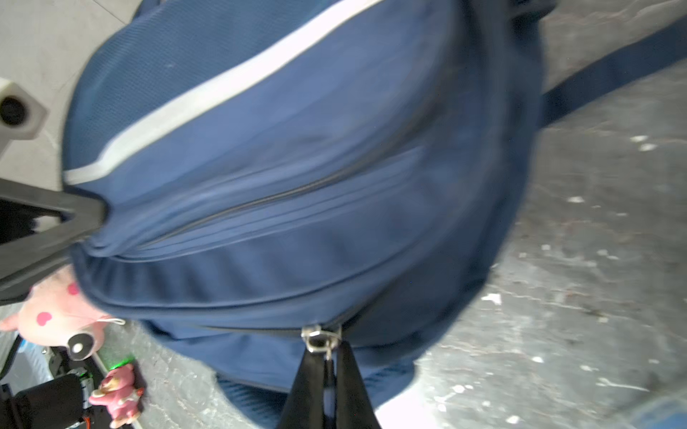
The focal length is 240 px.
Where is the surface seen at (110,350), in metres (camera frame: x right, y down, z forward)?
(-0.321, 0.188, 0.352)

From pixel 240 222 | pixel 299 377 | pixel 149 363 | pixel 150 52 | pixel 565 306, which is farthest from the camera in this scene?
pixel 149 363

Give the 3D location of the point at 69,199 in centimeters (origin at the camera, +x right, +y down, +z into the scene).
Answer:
(-14.1, -0.8, 13.0)

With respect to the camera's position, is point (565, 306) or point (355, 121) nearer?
point (355, 121)

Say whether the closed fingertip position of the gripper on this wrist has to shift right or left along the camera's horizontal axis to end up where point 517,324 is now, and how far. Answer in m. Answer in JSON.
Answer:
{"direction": "right", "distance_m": 0.144}

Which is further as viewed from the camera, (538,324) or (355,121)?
(538,324)

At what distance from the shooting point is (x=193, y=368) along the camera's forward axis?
0.955 ft

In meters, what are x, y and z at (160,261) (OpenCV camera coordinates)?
(-0.077, 0.020, 0.110)

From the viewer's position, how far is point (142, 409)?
315 millimetres

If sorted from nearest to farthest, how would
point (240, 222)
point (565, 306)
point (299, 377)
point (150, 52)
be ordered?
point (299, 377) → point (240, 222) → point (150, 52) → point (565, 306)

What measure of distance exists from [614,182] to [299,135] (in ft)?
0.750

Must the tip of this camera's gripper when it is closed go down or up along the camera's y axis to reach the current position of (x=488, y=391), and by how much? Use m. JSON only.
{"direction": "down", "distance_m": 0.077}

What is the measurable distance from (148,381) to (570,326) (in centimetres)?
45.5

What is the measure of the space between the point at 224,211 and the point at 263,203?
0.018 m

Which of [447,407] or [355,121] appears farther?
[447,407]

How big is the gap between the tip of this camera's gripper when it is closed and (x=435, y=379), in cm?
15.7

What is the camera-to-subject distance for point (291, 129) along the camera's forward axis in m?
0.095

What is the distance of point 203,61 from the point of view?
0.115m

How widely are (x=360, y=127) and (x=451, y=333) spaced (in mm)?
187

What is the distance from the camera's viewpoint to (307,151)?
0.089 meters

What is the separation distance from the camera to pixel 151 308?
0.342ft

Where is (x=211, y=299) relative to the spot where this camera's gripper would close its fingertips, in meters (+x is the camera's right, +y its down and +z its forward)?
(-0.046, -0.018, 0.003)

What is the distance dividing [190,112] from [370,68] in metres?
0.084

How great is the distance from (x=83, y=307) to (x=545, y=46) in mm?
540

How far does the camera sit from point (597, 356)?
0.165 m

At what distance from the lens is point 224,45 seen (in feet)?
0.369

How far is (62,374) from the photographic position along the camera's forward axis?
36.4 centimetres
